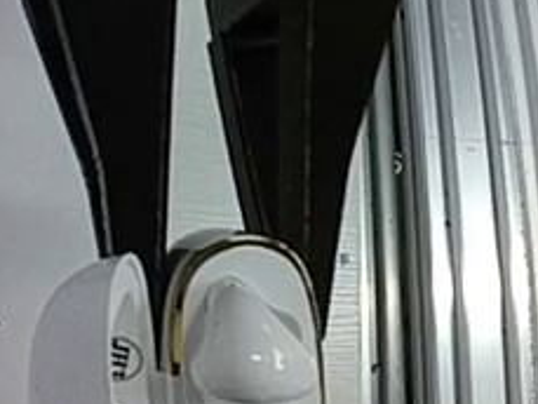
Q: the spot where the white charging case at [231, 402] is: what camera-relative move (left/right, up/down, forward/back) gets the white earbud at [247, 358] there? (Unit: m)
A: Left 0.002 m, down 0.007 m, back 0.000 m
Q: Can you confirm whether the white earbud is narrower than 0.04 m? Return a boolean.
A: True
